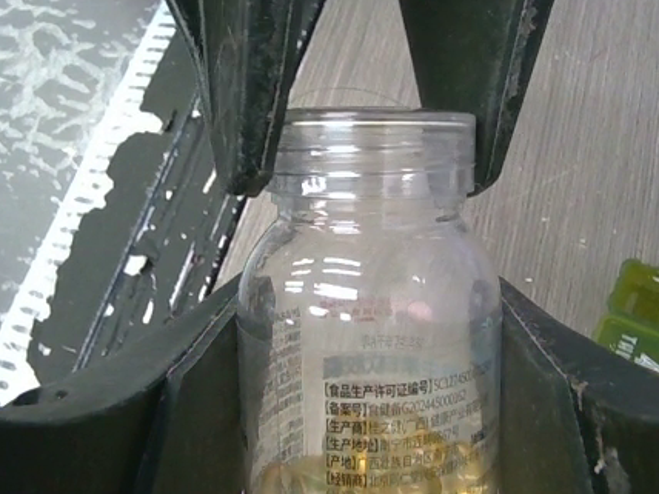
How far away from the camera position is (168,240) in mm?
379

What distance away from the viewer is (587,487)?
6.7cm

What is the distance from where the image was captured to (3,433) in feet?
0.164

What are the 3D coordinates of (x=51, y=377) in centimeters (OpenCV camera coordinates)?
(-16.1, 7.5, 36.8)

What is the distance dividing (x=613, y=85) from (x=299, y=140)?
288 mm

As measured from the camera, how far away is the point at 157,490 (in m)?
0.081

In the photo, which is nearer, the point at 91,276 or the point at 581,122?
the point at 581,122

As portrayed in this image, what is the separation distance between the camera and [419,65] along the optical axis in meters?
0.130

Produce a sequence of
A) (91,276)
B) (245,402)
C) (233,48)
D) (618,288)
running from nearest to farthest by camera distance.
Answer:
(233,48) → (245,402) → (618,288) → (91,276)

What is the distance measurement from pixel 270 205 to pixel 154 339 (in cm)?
26.5

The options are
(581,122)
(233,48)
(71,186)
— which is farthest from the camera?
(71,186)

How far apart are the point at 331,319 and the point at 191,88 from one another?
1.148 feet

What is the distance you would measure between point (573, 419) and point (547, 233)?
253 millimetres

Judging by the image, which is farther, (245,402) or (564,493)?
(245,402)

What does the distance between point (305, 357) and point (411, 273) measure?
2.2 centimetres

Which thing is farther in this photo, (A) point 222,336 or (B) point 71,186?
(B) point 71,186

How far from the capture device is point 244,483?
0.398ft

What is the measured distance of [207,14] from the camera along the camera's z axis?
10.7 centimetres

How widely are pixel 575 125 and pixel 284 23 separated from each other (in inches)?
10.92

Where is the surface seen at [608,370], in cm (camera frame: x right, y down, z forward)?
(3.9, 1.7, 8.3)

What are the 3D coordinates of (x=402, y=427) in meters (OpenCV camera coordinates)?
(0.012, 0.029, 0.098)

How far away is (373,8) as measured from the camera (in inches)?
15.62

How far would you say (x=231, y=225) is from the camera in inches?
14.58
